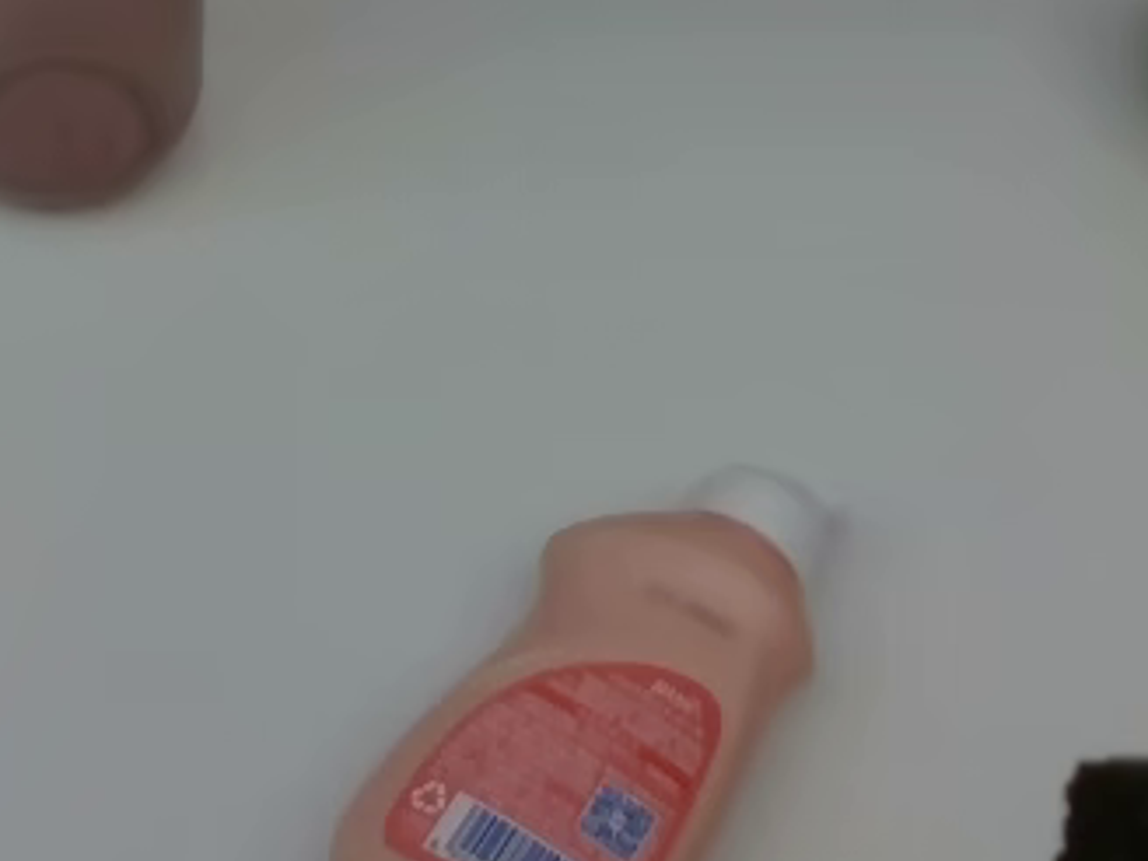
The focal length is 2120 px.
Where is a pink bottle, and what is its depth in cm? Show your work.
Pixel: (519, 852)
Endpoints: (493, 655), (723, 808)
Size in the image = √((723 − 493)² + (808 − 655)²) = 276 px
True size ≈ 4.7 cm
Distance = focal length × true size / size in the image = 2120 × 4.7 / 276 = 36.1 cm
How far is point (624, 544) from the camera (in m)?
0.39
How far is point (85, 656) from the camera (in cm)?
40.4
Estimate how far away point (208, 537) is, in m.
0.42
